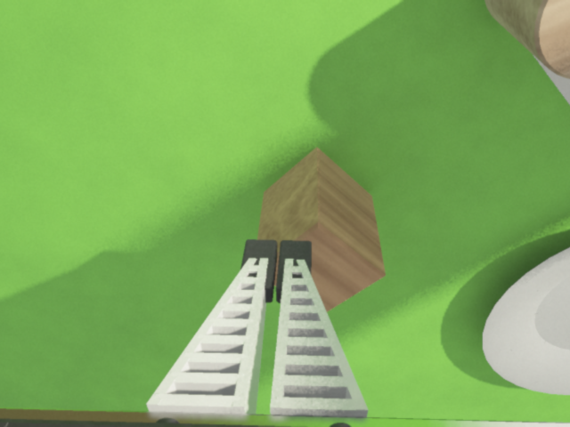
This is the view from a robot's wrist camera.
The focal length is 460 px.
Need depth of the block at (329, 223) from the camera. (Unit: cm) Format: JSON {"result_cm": 16}
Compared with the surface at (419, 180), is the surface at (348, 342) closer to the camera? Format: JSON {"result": false}
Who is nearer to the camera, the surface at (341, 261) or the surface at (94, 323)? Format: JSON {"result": "surface at (341, 261)"}
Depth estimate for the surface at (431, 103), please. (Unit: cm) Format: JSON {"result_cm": 18}
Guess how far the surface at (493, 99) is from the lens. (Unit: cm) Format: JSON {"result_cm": 18}
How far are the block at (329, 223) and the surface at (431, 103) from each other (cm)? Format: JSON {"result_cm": 7}
